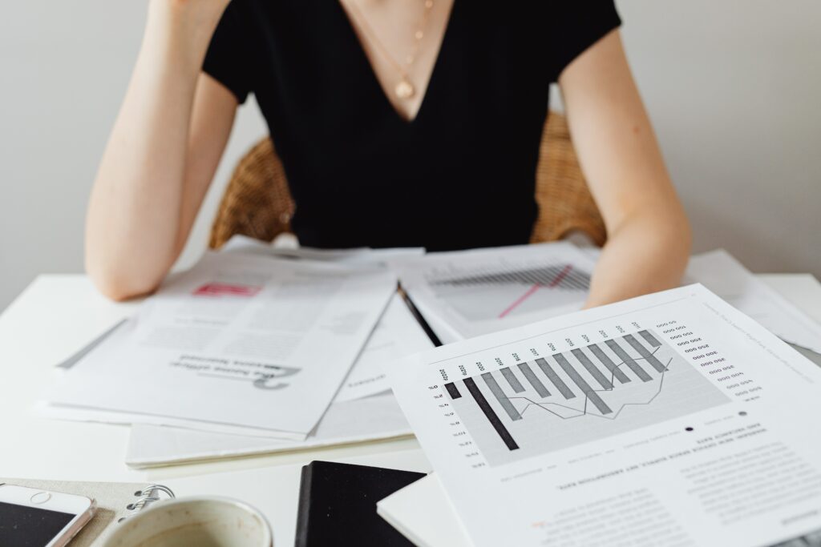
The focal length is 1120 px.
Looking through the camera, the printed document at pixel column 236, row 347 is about 87.5 centimetres away.
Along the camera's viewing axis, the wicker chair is 133.3 centimetres out.
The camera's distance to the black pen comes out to 92.3 centimetres.
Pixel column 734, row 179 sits 162.0 centimetres from the camera.
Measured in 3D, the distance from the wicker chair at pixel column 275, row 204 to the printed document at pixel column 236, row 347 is 48.0 centimetres.
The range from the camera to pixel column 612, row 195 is 100.9 centimetres.
